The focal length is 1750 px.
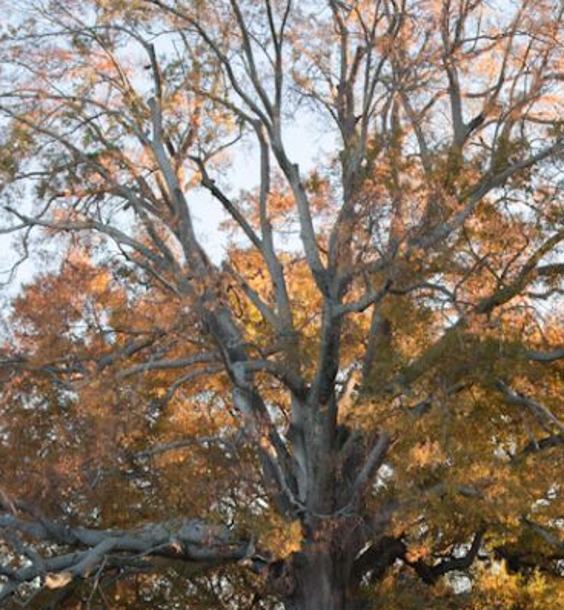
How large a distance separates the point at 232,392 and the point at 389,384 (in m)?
5.04

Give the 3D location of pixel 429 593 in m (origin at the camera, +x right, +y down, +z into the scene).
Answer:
(2.76, 5.41, 32.49)

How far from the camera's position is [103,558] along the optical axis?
3083 cm

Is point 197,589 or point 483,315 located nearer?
point 483,315

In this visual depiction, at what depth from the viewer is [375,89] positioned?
114 ft

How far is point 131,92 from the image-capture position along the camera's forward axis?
114 ft

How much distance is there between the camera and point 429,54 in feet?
107

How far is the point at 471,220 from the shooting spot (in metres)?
32.3

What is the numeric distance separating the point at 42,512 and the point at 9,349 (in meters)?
3.16

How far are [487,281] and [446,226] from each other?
2252mm

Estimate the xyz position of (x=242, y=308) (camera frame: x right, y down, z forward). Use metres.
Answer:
(-0.84, 0.07, 36.77)

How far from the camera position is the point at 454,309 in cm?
3189

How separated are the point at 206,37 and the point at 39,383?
7438 millimetres

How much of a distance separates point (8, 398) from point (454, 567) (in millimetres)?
9388

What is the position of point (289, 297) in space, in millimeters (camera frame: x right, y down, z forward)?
(163, -162, 37007)

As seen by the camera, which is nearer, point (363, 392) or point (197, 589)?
point (363, 392)

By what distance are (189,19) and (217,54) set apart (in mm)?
868

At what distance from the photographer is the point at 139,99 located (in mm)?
34713

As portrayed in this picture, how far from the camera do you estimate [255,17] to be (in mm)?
34137

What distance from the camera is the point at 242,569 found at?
125ft
